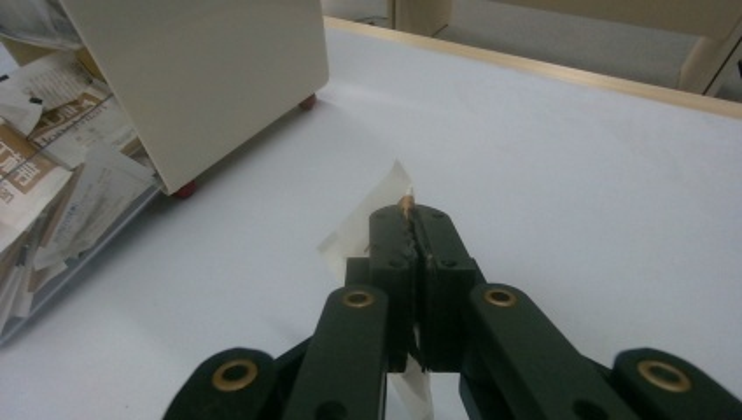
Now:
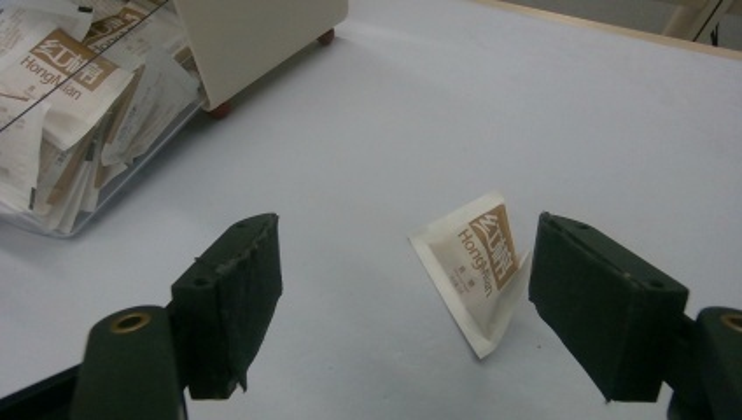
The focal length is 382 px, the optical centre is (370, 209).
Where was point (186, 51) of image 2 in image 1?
[135, 142]
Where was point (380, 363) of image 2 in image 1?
out of view
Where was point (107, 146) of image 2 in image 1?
[41, 249]
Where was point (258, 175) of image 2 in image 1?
[211, 269]
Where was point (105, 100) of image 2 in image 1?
[39, 203]
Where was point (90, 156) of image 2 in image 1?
[21, 261]
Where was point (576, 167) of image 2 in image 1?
[565, 260]
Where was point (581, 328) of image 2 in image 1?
on the gripper
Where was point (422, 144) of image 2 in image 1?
hidden
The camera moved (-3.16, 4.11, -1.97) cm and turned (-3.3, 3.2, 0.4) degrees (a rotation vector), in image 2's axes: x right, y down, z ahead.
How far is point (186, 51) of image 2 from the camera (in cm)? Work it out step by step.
In image 1: (135, 142)
Lens distortion: small
Without the rotation = (135, 142) rotated by (3.3, -3.2, -0.4) degrees = (101, 118)
Parallax in x = 101 - 186 = -85 px
Pixels from centre = 101 - 370 = -269 px
Depth = (focal length · move right - pixels from centre · move ahead) / parallax = (382 · (-3.16) - (-269) · (-1.97)) / (-85) = (-1207.12 - 529.93) / (-85) = -1737.05 / (-85) = 20.4 cm
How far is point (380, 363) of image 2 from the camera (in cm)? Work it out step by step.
In image 1: out of view, so can't triangulate
Depth ≈ 15.4 cm
